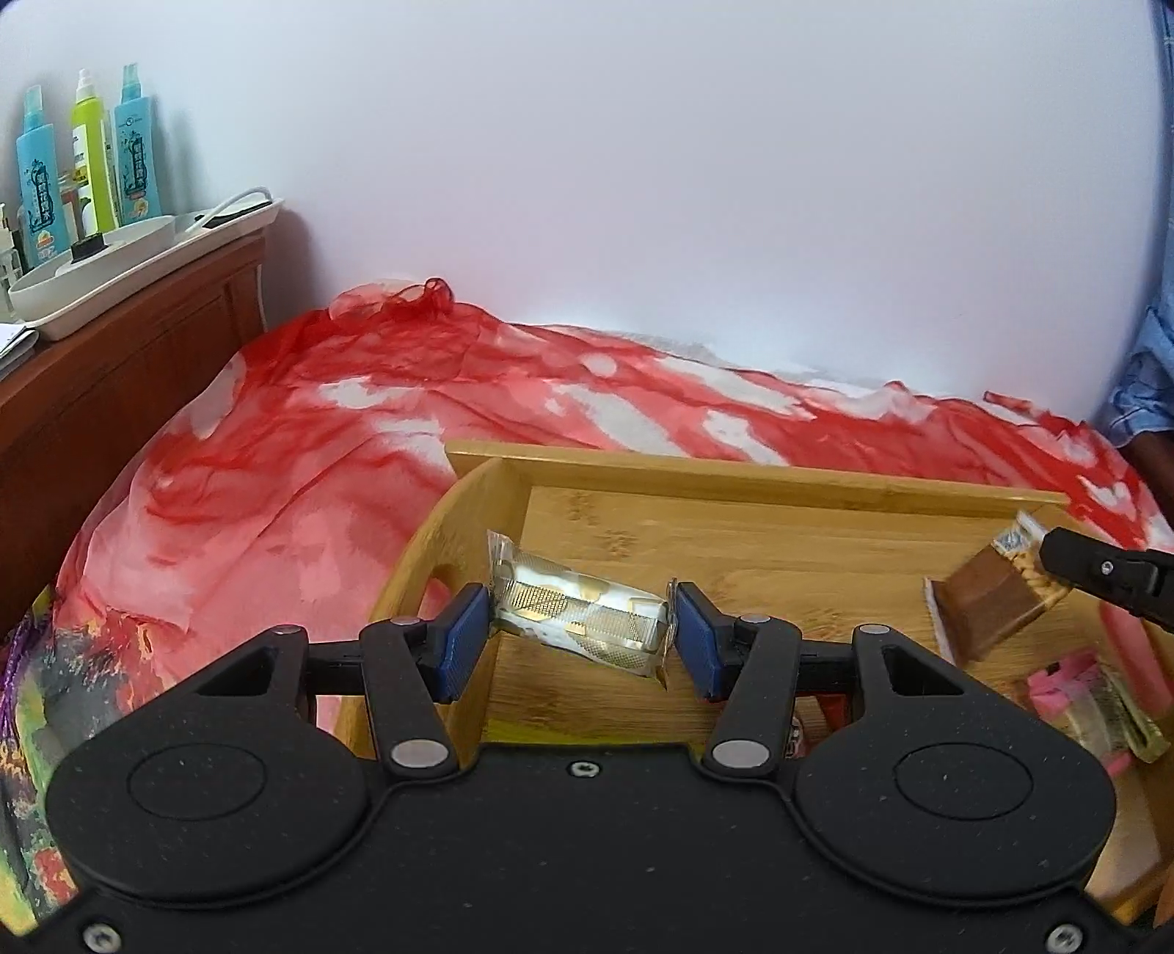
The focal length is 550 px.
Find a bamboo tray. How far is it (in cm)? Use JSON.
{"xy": [734, 478], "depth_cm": 25.5}
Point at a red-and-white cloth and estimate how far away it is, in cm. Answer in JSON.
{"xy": [309, 456], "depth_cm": 29.8}
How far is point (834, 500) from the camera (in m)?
0.257
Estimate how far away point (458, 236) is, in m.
0.476
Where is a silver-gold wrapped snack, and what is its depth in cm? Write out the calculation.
Pixel: (580, 622)
Edge pixels: (560, 648), (586, 574)
Size in the image = √((586 − 560)² + (648 − 574)²) = 78 px
True size ≈ 2.2 cm
Depth = focal length × true size ÷ size in the image = 550 × 2.2 ÷ 78 = 15.5 cm
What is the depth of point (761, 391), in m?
0.404
